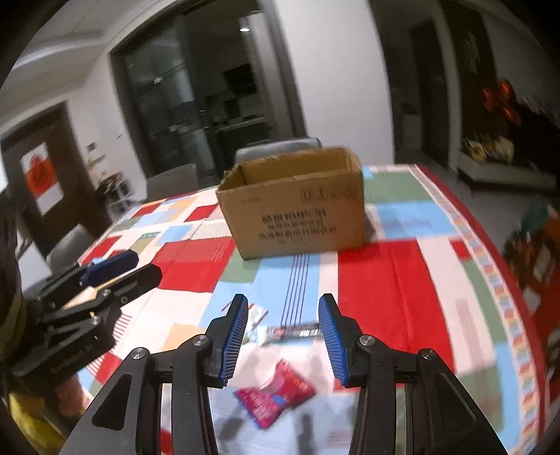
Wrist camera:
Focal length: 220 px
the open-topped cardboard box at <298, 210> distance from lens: 33.3 centimetres
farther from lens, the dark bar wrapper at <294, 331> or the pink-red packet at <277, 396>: the dark bar wrapper
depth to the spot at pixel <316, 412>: 18.1 centimetres
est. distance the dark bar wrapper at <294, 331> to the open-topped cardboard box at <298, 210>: 17.9 centimetres
